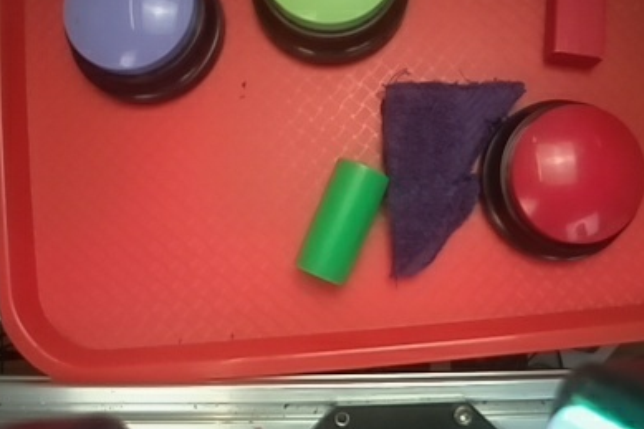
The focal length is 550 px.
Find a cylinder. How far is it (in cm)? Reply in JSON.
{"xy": [341, 221], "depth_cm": 27.7}
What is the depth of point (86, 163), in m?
0.30
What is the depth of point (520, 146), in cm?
27.4
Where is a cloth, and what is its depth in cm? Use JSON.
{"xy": [432, 168], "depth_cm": 28.4}
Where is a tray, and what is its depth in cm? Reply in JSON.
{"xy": [186, 300], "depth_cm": 29.3}
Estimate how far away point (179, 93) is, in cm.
29.7
